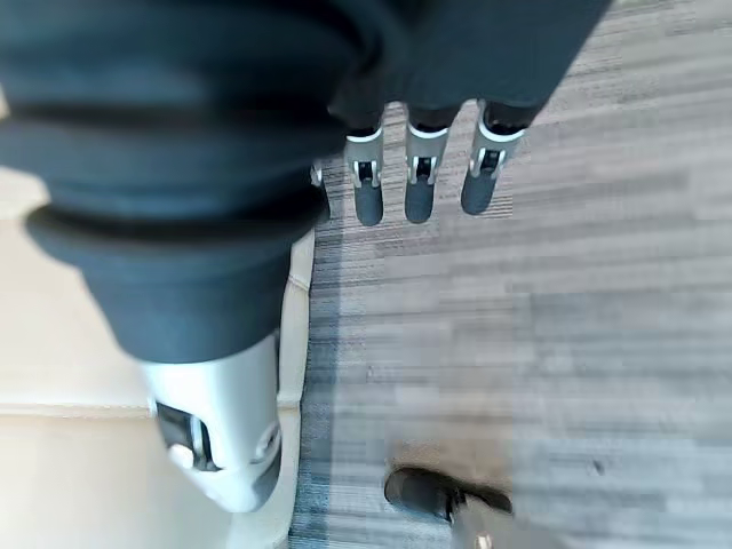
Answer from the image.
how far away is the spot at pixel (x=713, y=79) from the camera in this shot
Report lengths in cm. 57.7 cm
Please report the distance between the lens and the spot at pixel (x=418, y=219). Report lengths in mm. 199 mm
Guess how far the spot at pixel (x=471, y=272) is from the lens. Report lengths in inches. 24.3 in
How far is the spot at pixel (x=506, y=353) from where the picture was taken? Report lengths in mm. 577 mm
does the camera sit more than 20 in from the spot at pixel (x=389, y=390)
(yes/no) yes
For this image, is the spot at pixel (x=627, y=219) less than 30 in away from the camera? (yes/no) yes
